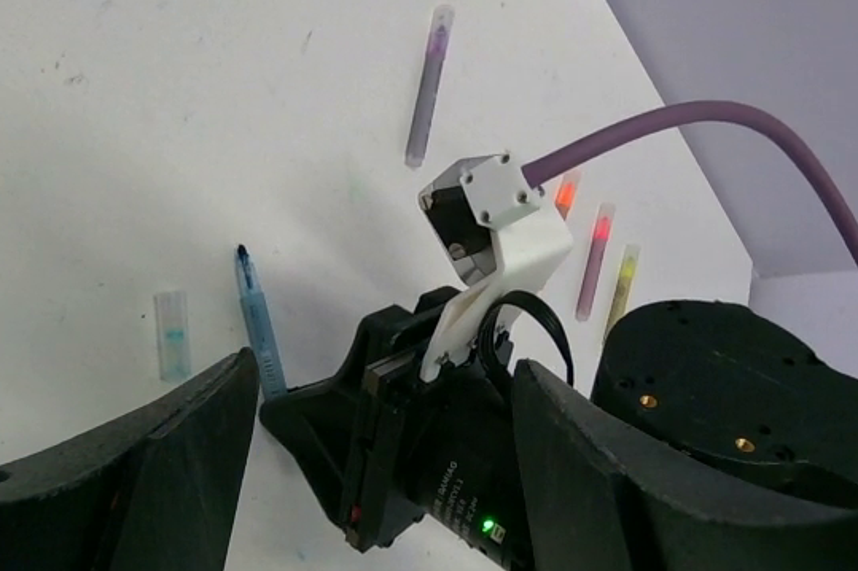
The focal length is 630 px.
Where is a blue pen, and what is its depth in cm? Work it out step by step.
Pixel: (250, 296)
Edge pixels: (239, 245), (276, 397)
Span in pixels = sqrt((276 - 239)**2 + (397 - 245)**2) = 156 px
True span ~ 7.8 cm
Distance from the camera = focal length * true span / span in pixels = 630 * 7.8 / 156 = 31.5 cm
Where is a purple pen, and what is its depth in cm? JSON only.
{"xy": [441, 23], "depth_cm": 43.3}
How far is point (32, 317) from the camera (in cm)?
24.7
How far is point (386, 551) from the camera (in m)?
0.371
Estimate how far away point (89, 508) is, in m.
0.072
